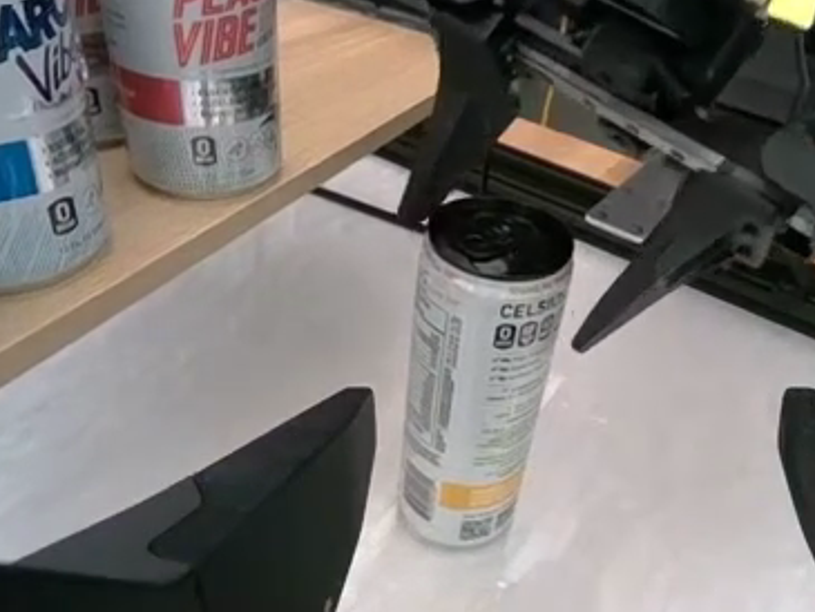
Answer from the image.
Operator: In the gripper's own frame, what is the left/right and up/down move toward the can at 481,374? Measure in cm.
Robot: left: 2.0, then down: 6.6
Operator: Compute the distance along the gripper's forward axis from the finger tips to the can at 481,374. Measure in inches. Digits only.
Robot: 5.8
